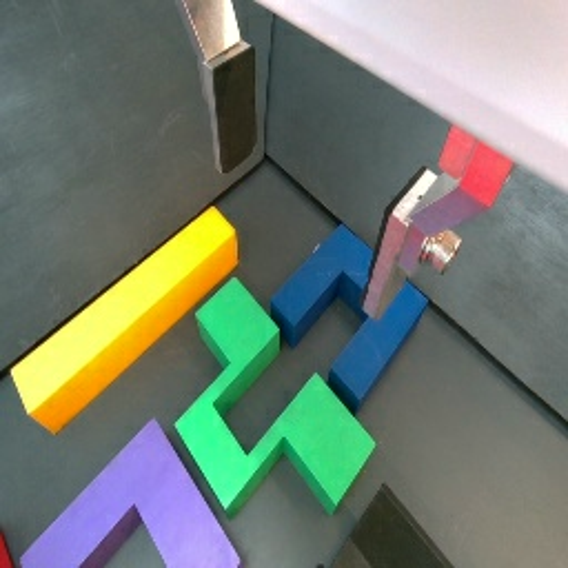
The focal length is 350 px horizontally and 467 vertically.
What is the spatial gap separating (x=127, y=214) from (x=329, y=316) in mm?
216

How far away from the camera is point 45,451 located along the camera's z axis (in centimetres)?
27.6

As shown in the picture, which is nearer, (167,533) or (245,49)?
(245,49)

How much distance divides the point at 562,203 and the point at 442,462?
187 mm

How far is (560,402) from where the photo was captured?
282mm

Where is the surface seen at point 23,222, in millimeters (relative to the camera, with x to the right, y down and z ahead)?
(-224, -42, 304)

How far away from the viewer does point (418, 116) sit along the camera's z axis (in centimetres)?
34.2

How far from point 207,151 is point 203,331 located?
167 millimetres

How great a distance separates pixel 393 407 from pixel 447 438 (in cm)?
4.5

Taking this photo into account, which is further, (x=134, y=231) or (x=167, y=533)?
(x=134, y=231)

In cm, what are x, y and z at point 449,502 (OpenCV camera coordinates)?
(13.0, 12.2, 25.9)

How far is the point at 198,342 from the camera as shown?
12.65 inches

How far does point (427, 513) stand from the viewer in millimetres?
256

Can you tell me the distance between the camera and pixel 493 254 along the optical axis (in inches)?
12.10

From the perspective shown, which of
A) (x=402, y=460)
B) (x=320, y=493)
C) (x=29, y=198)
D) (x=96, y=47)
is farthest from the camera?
(x=96, y=47)

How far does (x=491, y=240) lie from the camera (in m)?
0.31

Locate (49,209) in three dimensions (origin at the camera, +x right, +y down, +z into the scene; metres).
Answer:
(-0.207, -0.053, 0.314)

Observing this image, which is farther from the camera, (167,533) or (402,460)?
(402,460)

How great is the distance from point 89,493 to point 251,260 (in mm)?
208

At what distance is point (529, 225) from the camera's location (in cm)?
29.4

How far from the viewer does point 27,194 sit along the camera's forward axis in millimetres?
304

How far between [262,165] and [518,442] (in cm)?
33.7

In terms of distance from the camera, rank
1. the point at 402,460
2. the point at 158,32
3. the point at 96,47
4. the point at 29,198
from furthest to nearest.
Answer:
the point at 158,32 → the point at 96,47 → the point at 29,198 → the point at 402,460
